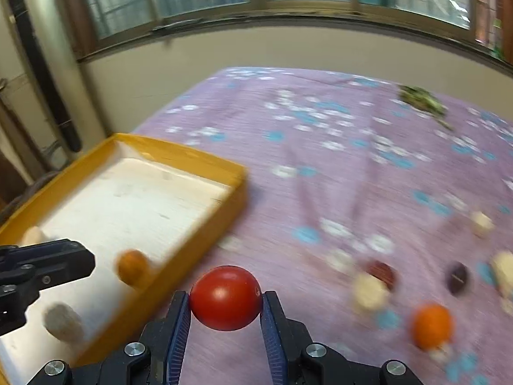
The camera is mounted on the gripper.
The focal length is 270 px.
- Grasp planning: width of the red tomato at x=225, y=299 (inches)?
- The red tomato at x=225, y=299: about 1.2 inches.
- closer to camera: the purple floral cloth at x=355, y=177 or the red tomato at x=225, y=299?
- The red tomato is closer to the camera.
